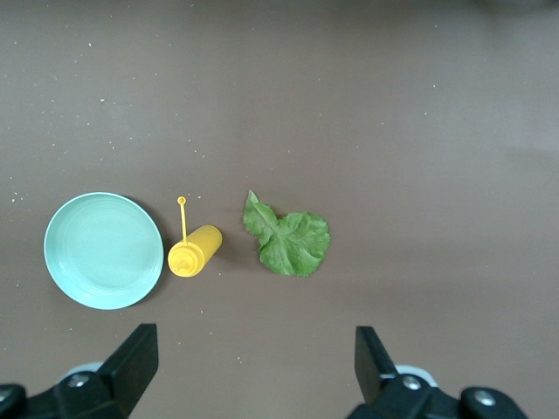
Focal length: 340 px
**8.4 centimetres wide hole, the mint-green plate pass or not
(Y/N)**
N.

**Next: the yellow squeeze bottle or the lettuce leaf, which is closer to the camera? Tell me briefly.**
The yellow squeeze bottle.

**What's the range from the camera to the mint-green plate? Tell me briefly.**
I'd estimate 57.2 centimetres.

**I want to know how far the mint-green plate @ [103, 244] is from the yellow squeeze bottle @ [189, 255]. Tell me briefly.**
Estimated: 23.6 centimetres.

